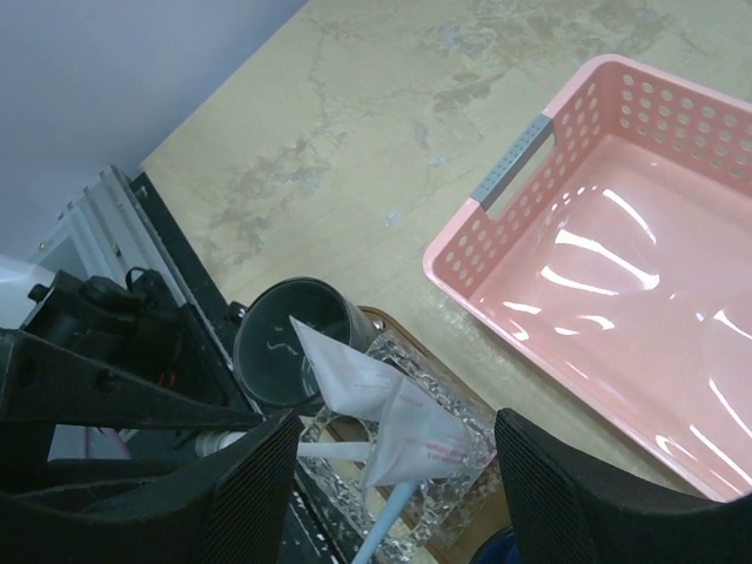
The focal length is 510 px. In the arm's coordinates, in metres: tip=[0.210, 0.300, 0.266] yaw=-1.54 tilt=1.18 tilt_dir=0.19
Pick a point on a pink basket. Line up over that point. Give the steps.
Pink basket: at (677, 269)
Going straight down, the gripper lands at: (526, 471)
Error right in the picture ≈ 0.124 m
Error up in the picture ≈ 0.135 m
Picture right, in the arm's axes = (cos(yaw), sin(yaw)) = (cos(-1.54), sin(-1.54)) = (0.031, -1.000)
Picture up, in the arm's axes = (-sin(yaw), cos(yaw)) = (1.000, 0.031)
Move = error right × picture right + error up × picture up = 0.124 × (0.031, -1.000) + 0.135 × (1.000, 0.031) = (0.139, -0.120) m
New position = tip + move = (0.210, 0.300) + (0.139, -0.120) = (0.349, 0.180) m
Distance to move = √(0.139² + (-0.120)²) = 0.184 m
Lined up already (within 0.02 m)? 0.184 ≥ 0.02, so no
